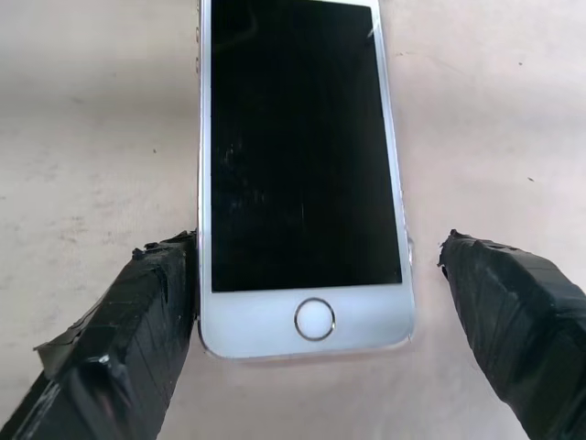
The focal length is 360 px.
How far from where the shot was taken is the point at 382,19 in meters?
0.129

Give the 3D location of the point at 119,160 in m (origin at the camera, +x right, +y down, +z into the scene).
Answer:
(-0.048, -0.017, 0.103)

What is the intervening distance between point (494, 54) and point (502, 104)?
0.021 meters

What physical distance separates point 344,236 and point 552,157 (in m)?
0.091

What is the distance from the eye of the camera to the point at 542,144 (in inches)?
5.14

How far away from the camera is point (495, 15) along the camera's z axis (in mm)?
140

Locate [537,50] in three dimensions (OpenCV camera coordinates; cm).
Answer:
(9.8, -6.6, 14.0)

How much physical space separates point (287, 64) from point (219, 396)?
9.4 centimetres

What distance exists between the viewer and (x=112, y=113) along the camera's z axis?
4.16 inches

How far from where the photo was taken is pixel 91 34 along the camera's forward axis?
11.0cm

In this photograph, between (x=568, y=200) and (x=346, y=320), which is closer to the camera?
(x=346, y=320)

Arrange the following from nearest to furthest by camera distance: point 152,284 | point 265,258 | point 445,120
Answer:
point 152,284
point 265,258
point 445,120

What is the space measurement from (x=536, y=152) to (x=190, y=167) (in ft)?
0.396

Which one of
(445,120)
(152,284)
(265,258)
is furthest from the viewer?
(445,120)

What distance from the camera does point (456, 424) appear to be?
4.01 inches

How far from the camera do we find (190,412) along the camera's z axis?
0.090 meters

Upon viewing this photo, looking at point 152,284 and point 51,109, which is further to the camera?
point 51,109

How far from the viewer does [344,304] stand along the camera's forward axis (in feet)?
0.308

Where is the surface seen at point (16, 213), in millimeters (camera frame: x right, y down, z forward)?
(-73, -2, 96)

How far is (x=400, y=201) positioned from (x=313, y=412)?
0.209 ft

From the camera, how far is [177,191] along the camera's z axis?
104mm

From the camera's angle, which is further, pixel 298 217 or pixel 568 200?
pixel 568 200
